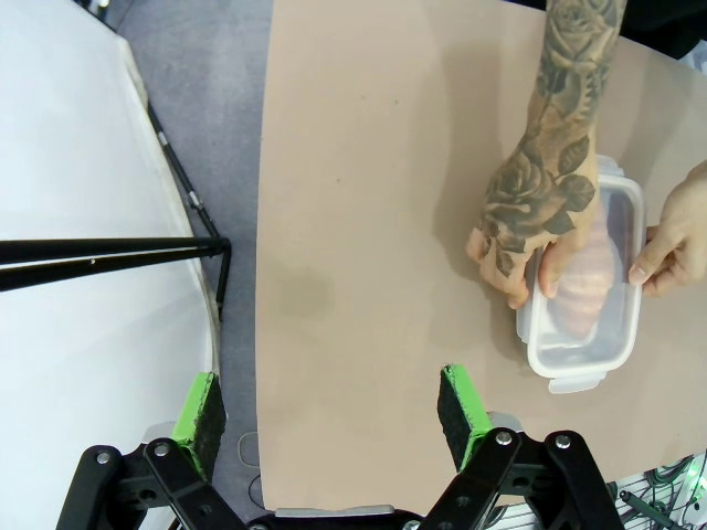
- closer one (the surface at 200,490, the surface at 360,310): The surface at 200,490
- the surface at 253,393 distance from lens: 130 centimetres
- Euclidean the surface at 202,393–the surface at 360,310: 27 centimetres
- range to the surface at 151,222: 105 centimetres
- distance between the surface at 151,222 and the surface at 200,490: 112 centimetres
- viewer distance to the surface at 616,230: 33 centimetres
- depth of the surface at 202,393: 12 centimetres
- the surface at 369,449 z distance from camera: 40 centimetres
